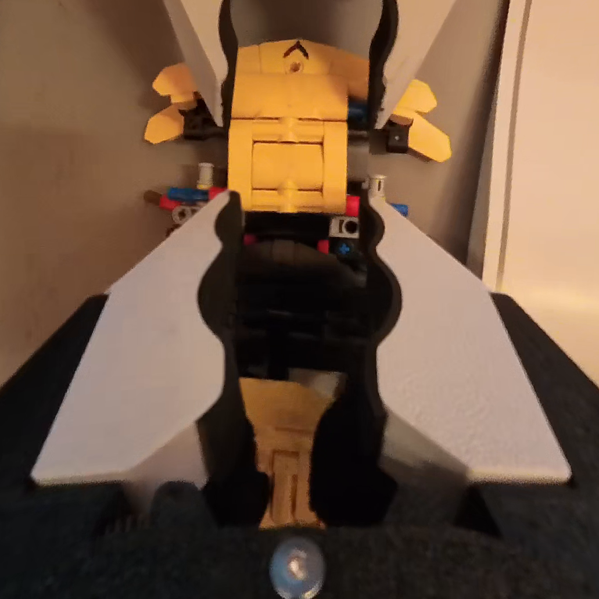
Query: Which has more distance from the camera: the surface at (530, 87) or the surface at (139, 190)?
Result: the surface at (139, 190)
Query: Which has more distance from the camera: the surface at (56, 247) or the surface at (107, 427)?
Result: the surface at (56, 247)
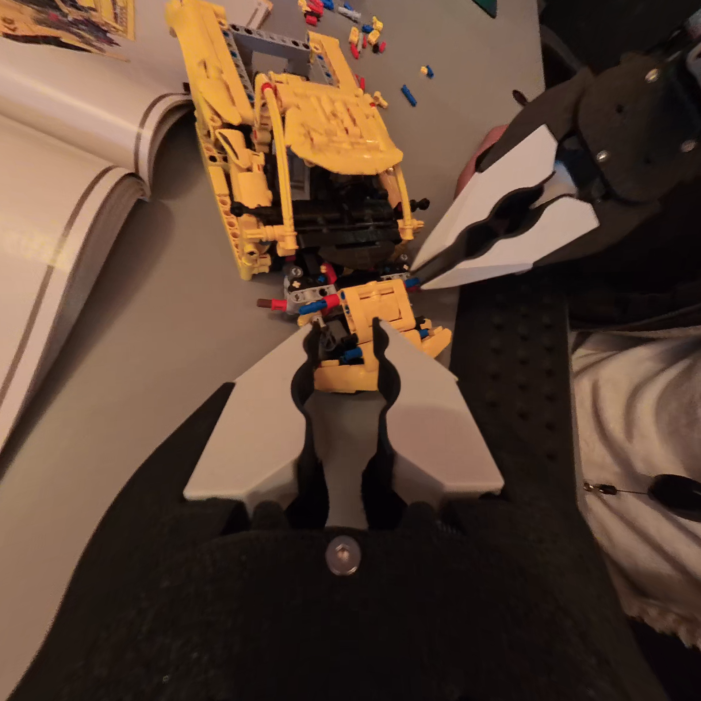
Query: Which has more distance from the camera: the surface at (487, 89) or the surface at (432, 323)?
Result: the surface at (487, 89)
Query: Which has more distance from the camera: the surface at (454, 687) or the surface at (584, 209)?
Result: the surface at (584, 209)
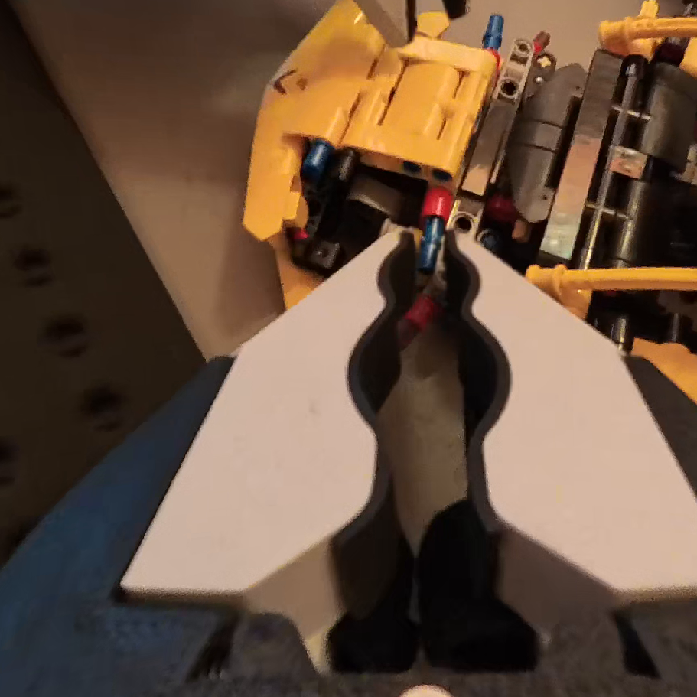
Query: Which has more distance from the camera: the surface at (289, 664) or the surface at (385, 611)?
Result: the surface at (385, 611)
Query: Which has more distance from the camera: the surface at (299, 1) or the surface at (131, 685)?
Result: the surface at (299, 1)
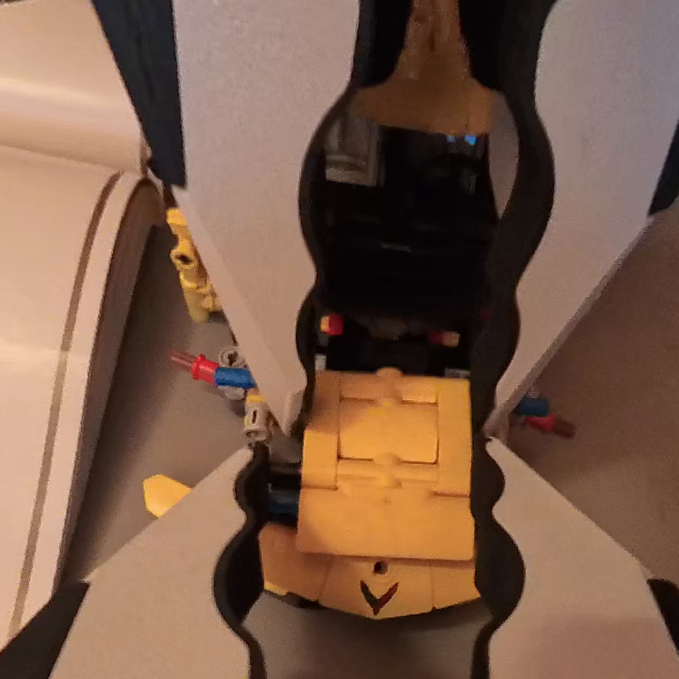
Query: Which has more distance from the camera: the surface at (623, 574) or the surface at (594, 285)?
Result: the surface at (594, 285)
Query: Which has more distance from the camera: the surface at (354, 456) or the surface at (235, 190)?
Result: the surface at (354, 456)
